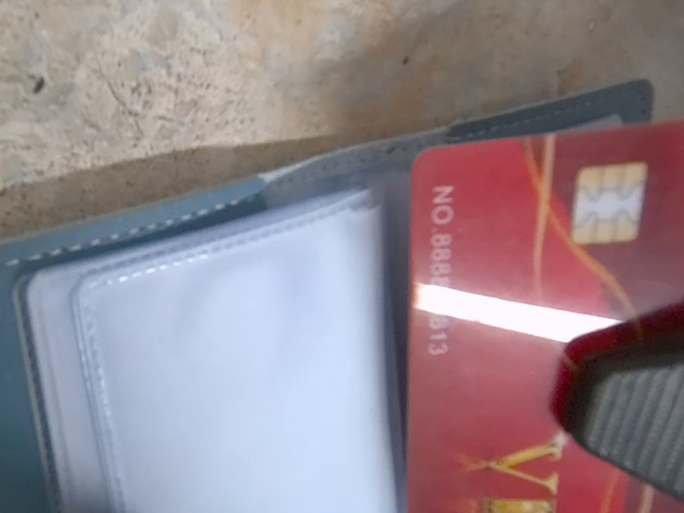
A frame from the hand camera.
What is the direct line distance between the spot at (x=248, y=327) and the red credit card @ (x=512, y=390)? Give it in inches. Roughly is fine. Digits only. 2
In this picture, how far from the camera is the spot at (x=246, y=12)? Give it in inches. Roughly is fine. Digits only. 4
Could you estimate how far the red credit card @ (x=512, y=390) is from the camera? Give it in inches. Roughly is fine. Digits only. 4
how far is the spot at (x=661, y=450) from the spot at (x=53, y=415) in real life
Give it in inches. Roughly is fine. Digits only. 4
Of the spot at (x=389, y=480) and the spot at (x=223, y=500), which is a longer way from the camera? spot at (x=389, y=480)
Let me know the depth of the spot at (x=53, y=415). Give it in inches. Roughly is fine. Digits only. 3
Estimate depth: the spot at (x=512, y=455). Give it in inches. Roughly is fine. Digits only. 4
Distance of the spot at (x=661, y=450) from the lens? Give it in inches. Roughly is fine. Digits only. 4
